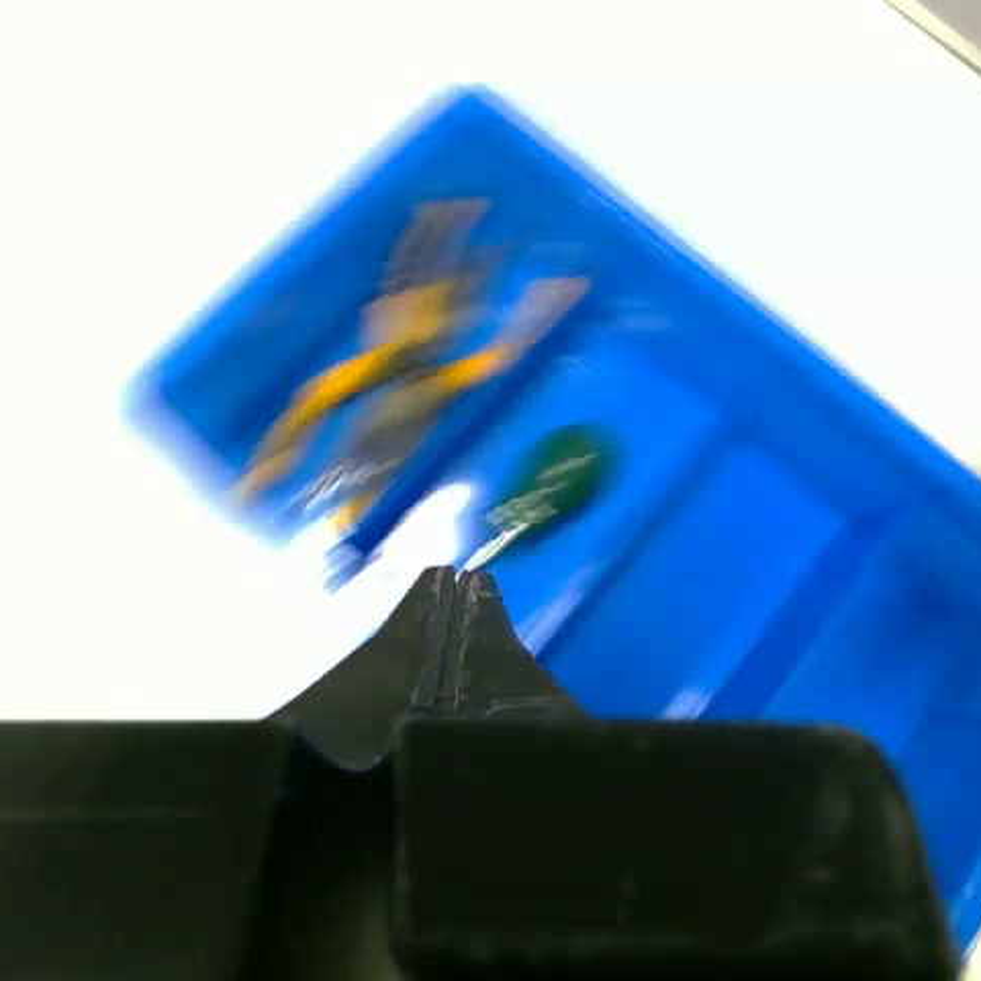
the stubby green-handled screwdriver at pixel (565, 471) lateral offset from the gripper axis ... Right: 1.5 inches
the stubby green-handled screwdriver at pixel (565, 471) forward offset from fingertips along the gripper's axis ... 6.2 inches
